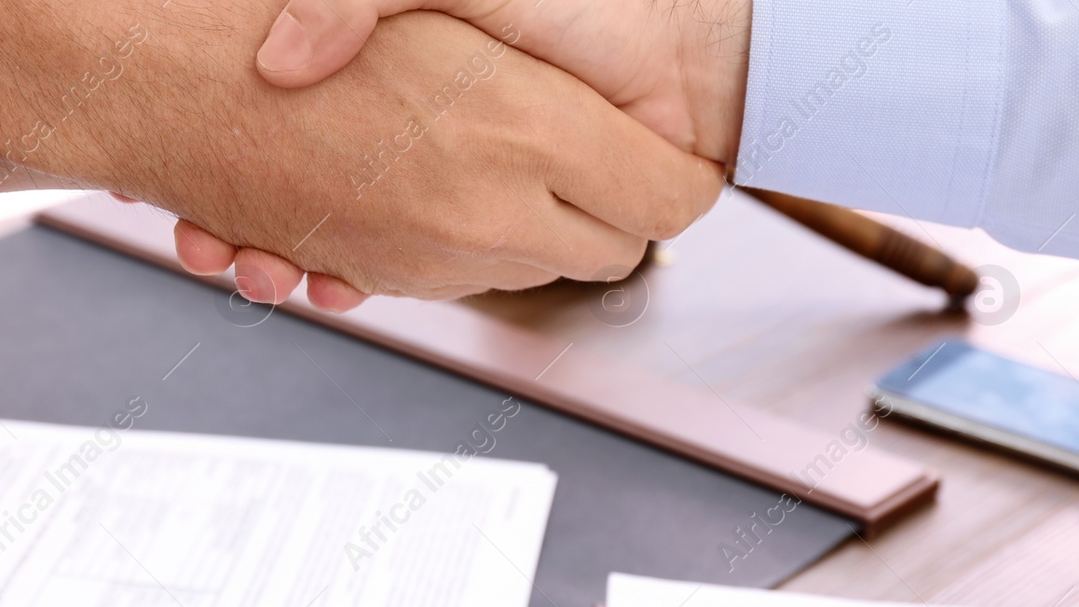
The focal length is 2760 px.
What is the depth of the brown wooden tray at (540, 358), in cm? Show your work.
Edge pixels: (59, 205), (914, 500)
True size ≈ 21.7 cm
Apparent size = √((914 - 59)² + (500 - 205)²) = 904 px
Distance = focal length × true size / apparent size = 2760 × 21.7 / 904 = 66.3 cm
